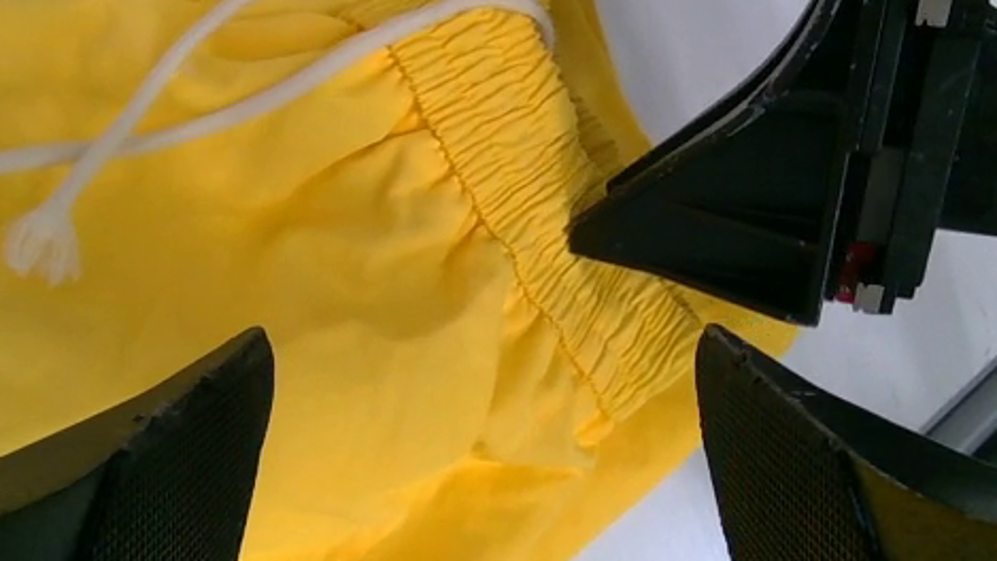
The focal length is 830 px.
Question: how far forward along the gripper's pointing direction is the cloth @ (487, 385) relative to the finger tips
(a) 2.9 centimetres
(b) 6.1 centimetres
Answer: b

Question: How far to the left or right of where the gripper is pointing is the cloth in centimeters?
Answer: Right: 0.4 centimetres.

